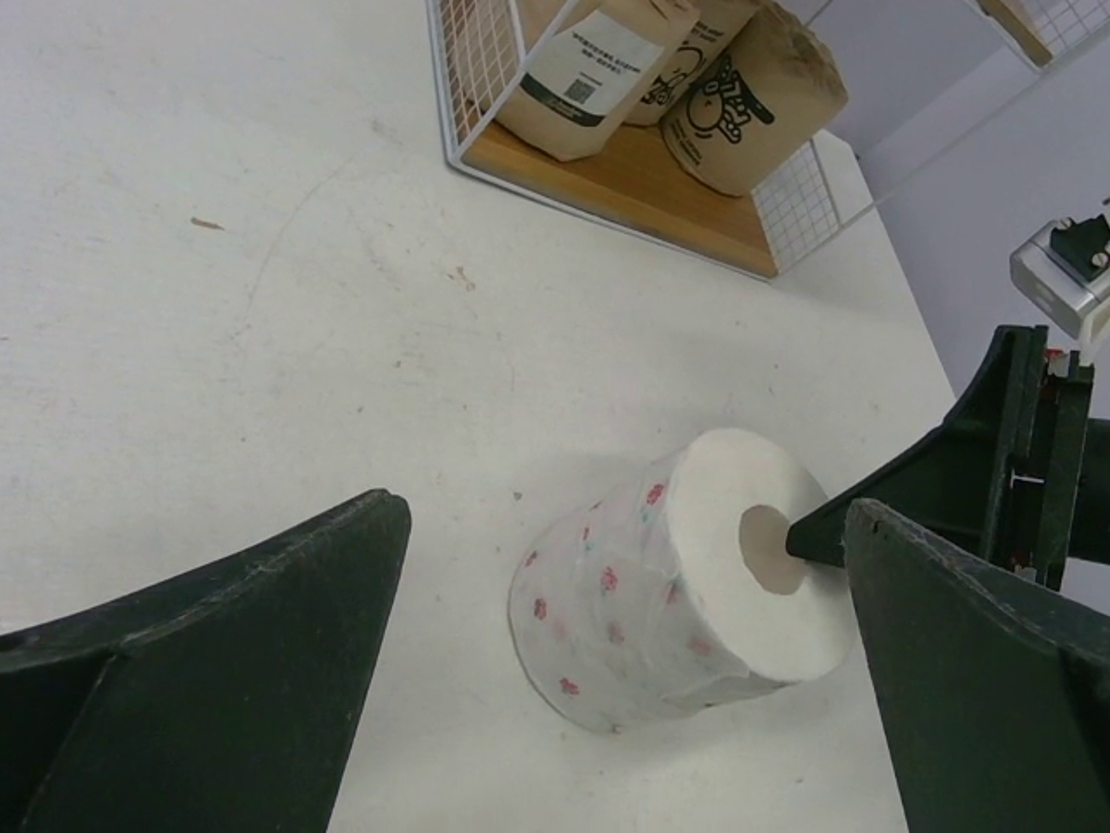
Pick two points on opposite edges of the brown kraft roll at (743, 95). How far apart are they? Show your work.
Real size: about 8.9 cm
Opposite edges: (713, 65), (796, 149)
Apparent size = sqrt((796 - 713)^2 + (149 - 65)^2) = 118 px
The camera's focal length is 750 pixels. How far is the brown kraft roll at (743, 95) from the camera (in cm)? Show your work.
Depth = focal length * real size / apparent size = 750 * 8.9 / 118 = 56.6 cm
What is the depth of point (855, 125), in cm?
91.0
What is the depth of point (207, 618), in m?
0.084
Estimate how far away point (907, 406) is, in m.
0.712
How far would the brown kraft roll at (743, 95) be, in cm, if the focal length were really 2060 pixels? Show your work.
Depth = focal length * real size / apparent size = 2060 * 8.9 / 118 = 155.4 cm
